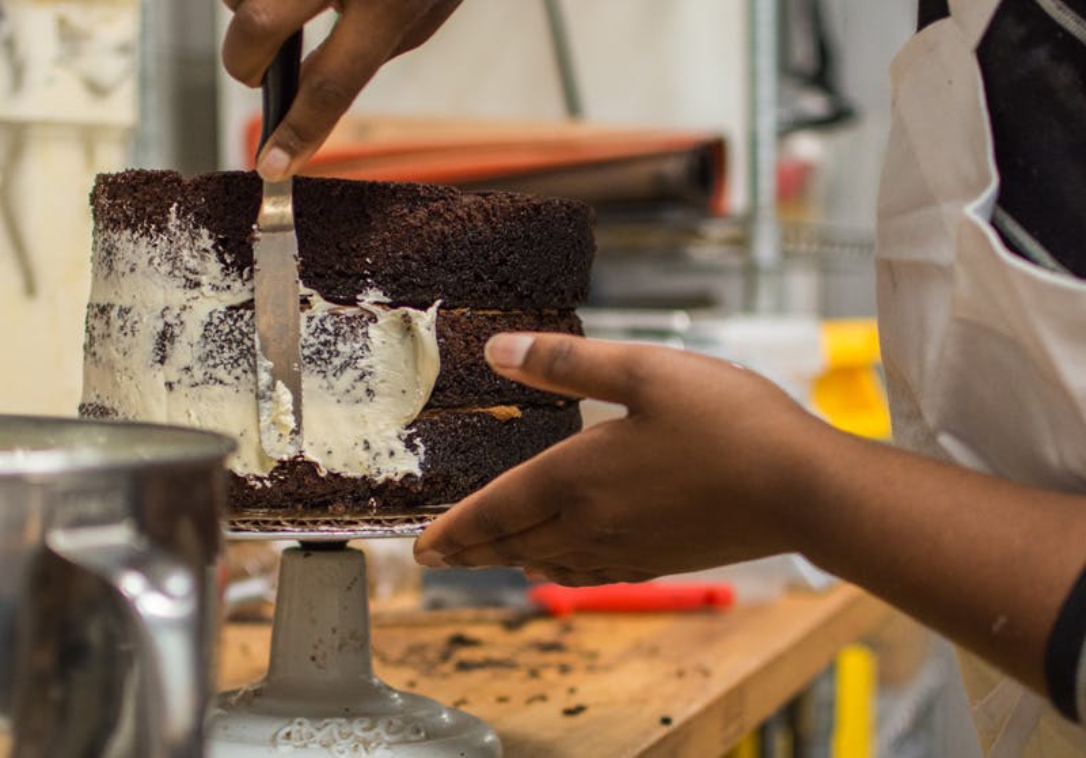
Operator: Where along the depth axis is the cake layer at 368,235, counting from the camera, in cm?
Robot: 87.4 centimeters.
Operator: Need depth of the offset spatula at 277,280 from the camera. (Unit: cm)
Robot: 86.0 centimeters.
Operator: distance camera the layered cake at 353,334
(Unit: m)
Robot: 0.866 meters.
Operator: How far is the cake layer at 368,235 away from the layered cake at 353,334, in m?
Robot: 0.042 meters.
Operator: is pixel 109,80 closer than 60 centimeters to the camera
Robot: No.
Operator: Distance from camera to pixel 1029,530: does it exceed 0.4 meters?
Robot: Yes.
